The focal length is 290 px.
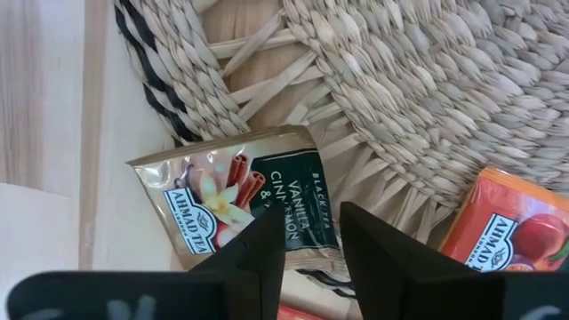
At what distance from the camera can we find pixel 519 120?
10.4cm

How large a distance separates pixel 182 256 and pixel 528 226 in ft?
0.45

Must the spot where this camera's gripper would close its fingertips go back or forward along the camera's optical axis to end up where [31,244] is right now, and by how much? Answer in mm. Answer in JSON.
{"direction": "forward", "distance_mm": 24}

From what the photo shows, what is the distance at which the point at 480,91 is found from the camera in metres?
0.10

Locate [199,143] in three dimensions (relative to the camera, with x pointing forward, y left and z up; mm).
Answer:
(110, 32, 7)

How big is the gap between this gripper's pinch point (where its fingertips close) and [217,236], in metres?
0.04

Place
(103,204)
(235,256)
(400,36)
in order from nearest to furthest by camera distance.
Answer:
(235,256) → (400,36) → (103,204)

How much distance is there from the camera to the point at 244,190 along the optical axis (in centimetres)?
10.5

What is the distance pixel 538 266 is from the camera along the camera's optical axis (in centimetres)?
11.6

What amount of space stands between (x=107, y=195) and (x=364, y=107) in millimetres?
113

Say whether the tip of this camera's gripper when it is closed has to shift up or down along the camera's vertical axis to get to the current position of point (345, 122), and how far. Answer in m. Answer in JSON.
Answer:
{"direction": "up", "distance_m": 0.033}

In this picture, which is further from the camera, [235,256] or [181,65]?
[181,65]

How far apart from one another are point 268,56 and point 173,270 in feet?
0.34

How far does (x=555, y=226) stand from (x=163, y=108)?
0.16 m

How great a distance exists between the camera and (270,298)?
71mm

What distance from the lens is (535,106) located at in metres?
0.10

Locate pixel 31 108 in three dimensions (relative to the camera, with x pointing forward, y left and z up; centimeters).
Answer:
(11.5, 10.2, 2.1)

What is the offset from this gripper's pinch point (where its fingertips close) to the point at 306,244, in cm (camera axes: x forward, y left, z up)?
(0.5, 0.2, -1.4)

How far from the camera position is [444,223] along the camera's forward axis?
0.382 ft

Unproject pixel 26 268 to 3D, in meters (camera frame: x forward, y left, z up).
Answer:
(0.136, 0.123, -0.050)

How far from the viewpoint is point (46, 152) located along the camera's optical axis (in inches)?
4.72

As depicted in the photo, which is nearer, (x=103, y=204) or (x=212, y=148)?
(x=212, y=148)

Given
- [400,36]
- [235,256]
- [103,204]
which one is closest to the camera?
[235,256]

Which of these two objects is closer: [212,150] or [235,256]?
[235,256]

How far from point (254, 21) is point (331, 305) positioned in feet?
0.40

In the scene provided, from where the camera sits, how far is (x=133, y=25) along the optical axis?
10.0 centimetres

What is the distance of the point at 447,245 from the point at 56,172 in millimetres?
166
